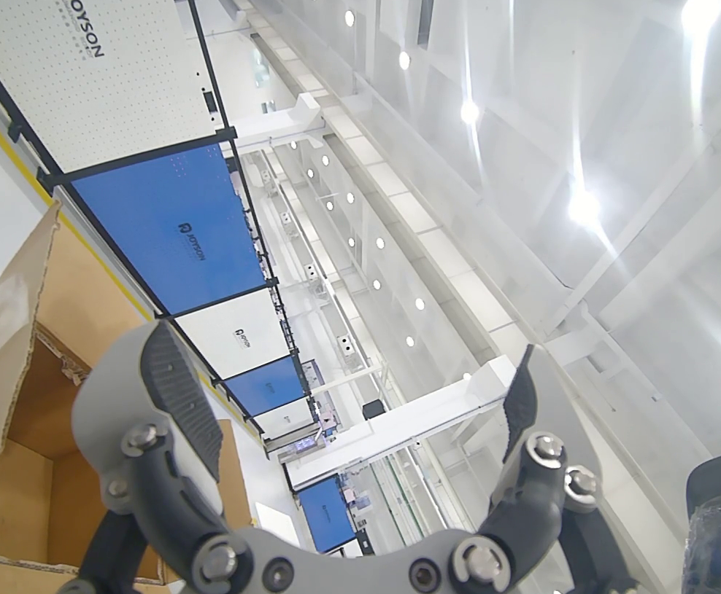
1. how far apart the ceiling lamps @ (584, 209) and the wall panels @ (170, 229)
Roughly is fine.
462 cm
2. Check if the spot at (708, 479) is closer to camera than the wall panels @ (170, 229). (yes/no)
yes
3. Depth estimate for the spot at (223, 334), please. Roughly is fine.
369 cm
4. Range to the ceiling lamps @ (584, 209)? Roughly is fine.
442 cm
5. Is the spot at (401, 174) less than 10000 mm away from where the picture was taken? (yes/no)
yes
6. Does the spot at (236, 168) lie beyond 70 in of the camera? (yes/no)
yes
